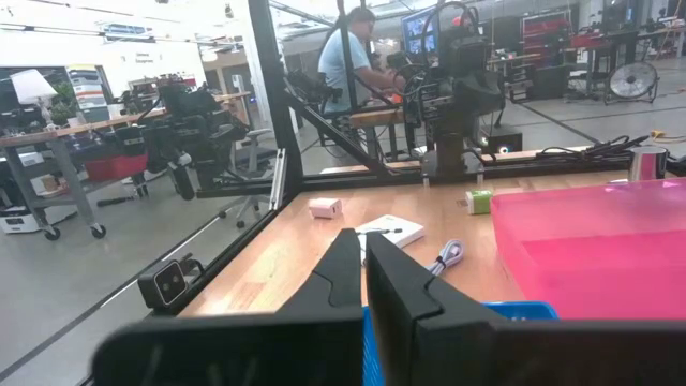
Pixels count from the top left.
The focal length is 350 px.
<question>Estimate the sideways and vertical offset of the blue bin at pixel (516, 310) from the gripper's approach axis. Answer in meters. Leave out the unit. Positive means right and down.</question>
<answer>+0.126, +0.128</answer>
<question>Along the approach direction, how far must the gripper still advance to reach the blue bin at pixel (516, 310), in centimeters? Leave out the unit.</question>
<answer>12.6</answer>
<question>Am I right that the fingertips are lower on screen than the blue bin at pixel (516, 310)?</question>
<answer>no</answer>
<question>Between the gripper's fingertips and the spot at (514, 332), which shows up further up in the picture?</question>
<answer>the gripper's fingertips</answer>
